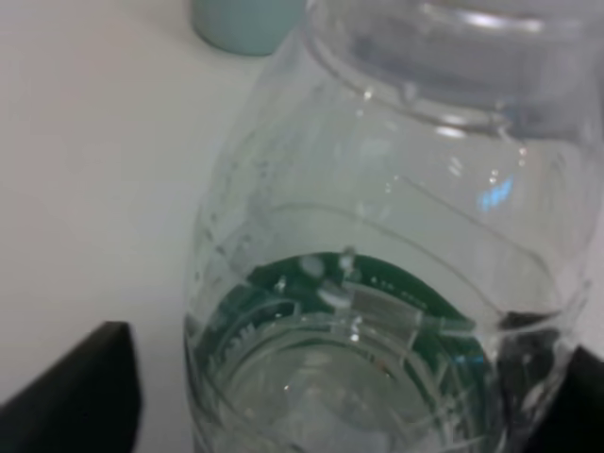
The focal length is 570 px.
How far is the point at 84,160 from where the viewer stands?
24.8 centimetres

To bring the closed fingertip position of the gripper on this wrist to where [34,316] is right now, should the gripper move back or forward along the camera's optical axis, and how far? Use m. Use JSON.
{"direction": "forward", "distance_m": 0.069}

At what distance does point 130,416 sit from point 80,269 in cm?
10.4

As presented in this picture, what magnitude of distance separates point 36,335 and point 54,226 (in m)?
0.05

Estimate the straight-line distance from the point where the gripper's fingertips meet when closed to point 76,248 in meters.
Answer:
0.13

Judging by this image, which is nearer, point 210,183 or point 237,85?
point 210,183

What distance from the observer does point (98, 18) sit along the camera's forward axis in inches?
13.51

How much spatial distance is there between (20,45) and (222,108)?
115 mm

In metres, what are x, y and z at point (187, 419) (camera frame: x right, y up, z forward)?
(-0.033, -0.056, 0.170)

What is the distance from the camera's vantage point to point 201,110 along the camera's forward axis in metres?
0.29

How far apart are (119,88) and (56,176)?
0.243 feet

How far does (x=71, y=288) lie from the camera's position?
0.20 metres

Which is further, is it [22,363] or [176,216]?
[176,216]

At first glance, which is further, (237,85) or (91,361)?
(237,85)

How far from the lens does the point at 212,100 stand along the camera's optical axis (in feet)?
0.98

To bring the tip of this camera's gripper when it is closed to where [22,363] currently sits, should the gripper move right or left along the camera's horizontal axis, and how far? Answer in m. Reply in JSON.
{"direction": "left", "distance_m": 0.090}

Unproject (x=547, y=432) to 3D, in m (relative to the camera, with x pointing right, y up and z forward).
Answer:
(0.043, -0.035, 0.100)

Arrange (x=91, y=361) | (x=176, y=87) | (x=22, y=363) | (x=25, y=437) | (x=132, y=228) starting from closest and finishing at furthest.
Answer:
(x=25, y=437) < (x=91, y=361) < (x=22, y=363) < (x=132, y=228) < (x=176, y=87)

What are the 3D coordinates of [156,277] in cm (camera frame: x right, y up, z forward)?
(-5.2, -1.7, 20.7)

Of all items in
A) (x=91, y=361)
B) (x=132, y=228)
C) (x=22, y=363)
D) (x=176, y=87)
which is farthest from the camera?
(x=176, y=87)

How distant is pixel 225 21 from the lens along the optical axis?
31.9 cm

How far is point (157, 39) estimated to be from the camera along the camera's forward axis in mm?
335

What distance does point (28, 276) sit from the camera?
0.20 meters

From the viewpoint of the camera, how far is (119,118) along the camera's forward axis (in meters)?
0.27

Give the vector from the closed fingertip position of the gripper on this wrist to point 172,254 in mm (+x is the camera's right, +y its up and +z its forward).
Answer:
(-53, 21, 96)

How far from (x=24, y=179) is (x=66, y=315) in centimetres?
7.2

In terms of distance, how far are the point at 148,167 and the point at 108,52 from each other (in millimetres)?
103
